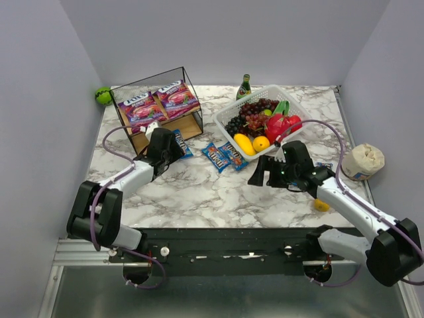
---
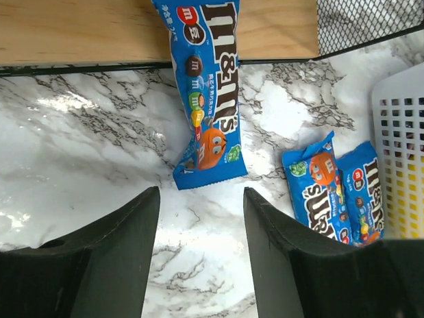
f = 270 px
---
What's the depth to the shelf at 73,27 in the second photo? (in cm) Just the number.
15.1
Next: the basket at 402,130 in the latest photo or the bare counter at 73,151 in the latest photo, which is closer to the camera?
bare counter
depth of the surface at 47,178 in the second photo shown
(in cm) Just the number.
16.6
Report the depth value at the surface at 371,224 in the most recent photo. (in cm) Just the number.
28.2
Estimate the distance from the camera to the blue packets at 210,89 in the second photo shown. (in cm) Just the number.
16.2
